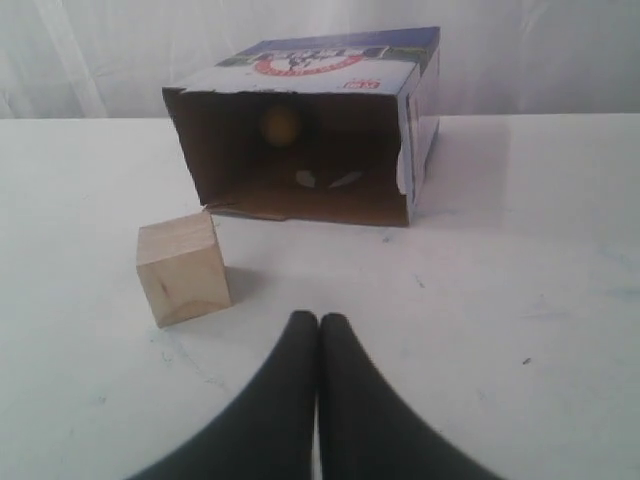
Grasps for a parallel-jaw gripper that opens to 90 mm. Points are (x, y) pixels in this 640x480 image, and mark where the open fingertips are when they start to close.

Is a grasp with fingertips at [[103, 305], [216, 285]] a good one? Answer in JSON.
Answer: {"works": false, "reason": "slips"}

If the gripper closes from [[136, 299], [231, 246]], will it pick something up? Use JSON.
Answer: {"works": true}

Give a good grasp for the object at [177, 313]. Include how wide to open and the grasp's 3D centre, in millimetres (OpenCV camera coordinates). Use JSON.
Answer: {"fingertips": [[135, 280], [234, 252]], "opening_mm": 83, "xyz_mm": [-112, 40, 415]}

